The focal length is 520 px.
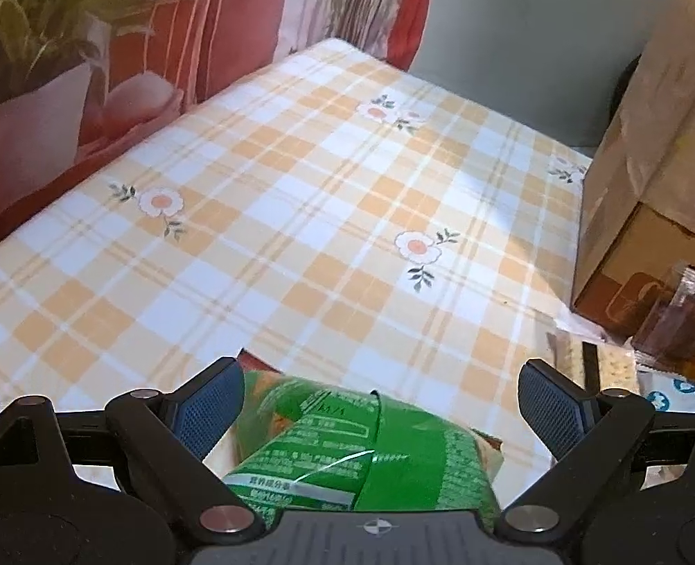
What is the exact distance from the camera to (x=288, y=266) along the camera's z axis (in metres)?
0.296

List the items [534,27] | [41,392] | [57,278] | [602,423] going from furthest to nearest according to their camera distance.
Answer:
[534,27] → [57,278] → [41,392] → [602,423]

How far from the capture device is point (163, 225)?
297mm

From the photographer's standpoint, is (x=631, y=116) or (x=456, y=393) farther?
(x=631, y=116)

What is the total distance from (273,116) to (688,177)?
31.4 cm

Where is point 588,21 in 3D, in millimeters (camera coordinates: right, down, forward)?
(695, -750, 1243)

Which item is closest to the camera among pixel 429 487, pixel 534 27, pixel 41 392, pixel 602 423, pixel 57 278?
pixel 602 423

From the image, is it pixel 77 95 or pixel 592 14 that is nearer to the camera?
pixel 77 95

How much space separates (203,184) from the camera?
1.083ft

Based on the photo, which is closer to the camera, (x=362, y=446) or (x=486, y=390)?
(x=362, y=446)

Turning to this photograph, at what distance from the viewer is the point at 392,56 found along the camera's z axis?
0.784m

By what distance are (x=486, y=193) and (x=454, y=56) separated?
98.6cm

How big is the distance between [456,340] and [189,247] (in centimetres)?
16.1

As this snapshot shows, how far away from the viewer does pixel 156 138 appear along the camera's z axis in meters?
0.358

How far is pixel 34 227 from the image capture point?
27.2cm

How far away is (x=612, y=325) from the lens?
0.305 meters

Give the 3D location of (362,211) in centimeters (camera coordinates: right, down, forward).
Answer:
(1.0, -4.8, 34.5)

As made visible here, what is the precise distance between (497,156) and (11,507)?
0.451 metres

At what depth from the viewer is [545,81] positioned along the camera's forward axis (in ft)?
4.485

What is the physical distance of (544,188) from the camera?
1.391 feet

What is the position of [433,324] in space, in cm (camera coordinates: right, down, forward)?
(4.8, 2.4, 28.9)

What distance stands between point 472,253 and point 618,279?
99 millimetres

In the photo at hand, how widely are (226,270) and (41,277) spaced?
107 millimetres
